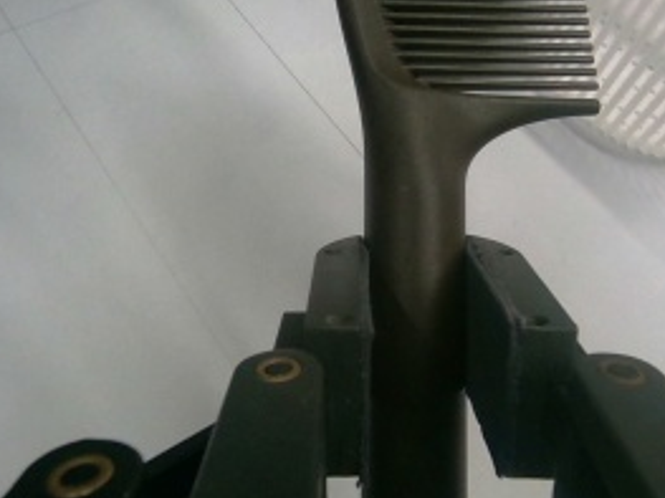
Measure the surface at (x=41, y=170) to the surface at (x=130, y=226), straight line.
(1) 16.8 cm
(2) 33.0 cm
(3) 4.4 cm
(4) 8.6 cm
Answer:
(3)
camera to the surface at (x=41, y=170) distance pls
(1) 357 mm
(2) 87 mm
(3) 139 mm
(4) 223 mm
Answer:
(4)
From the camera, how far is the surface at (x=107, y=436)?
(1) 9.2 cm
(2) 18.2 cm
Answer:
(2)
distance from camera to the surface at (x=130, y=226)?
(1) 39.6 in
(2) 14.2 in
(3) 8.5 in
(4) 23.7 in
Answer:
(3)
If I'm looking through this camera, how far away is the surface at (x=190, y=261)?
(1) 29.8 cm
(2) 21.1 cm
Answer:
(2)
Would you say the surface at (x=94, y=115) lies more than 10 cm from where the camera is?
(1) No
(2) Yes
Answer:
(2)
